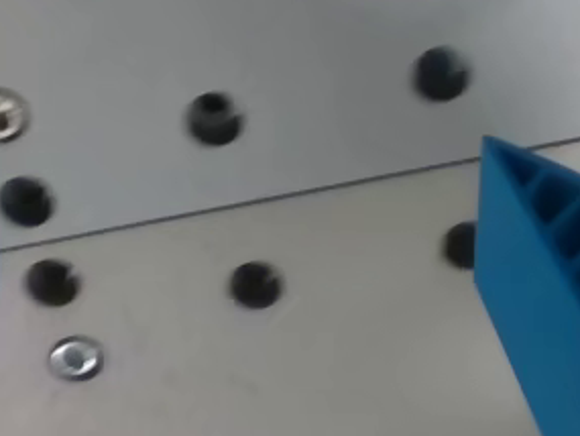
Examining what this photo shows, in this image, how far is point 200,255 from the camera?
402 millimetres

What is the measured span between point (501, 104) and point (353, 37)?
0.052 metres

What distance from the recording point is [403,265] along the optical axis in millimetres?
409

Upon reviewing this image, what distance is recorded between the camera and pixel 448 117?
0.384m

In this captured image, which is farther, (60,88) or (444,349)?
(444,349)

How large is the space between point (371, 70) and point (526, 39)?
4.7 centimetres

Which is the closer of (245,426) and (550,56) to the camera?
(550,56)

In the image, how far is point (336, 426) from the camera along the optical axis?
0.438 m

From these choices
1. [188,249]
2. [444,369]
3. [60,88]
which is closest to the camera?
[60,88]

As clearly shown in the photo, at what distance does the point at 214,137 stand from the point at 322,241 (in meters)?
0.051

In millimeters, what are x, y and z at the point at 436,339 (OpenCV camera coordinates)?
(50, 41, 423)

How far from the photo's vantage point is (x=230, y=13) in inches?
14.29

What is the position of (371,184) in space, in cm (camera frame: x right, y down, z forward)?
(2.6, -1.1, 39.3)

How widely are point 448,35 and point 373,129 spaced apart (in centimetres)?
3.7

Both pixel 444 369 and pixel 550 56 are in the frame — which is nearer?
pixel 550 56

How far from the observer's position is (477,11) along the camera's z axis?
367 millimetres

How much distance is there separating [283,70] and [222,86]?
19 mm

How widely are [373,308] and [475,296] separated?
34mm

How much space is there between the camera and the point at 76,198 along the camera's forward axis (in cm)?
39.0

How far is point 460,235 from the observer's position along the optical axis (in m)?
0.404

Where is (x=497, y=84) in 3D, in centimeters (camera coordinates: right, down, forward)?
(6.4, -4.1, 37.9)

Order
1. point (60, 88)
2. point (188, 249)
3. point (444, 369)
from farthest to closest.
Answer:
point (444, 369), point (188, 249), point (60, 88)

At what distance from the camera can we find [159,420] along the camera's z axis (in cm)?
43.3
